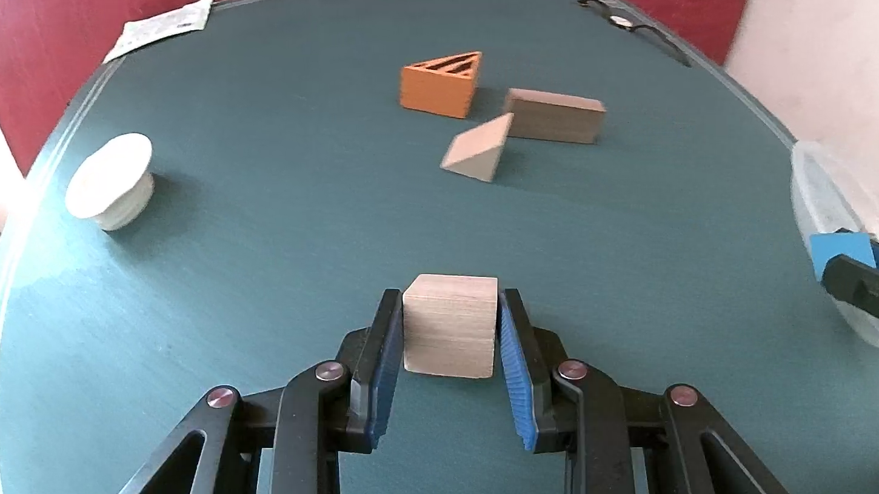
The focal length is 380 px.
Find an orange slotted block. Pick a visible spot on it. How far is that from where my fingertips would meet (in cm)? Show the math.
Where the fingertips would meet: at (455, 301), depth ≈ 13.1 cm
Orange slotted block: at (441, 86), depth ≈ 21.5 cm
Forward = object depth - fingertip depth = 21.5 - 13.1 = 8.4 cm
Right of the fingertips ≈ -0.8 cm
Down from the fingertips ≈ -10.4 cm
Straight-line distance = √(forward² + right² + down²) = √(8.4² + (-0.8)² + (-10.4)²) = 13.4 cm
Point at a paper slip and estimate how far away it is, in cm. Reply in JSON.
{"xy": [188, 18], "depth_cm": 32.6}
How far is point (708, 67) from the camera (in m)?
0.379
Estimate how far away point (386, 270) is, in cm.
15.4
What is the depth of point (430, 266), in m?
0.158
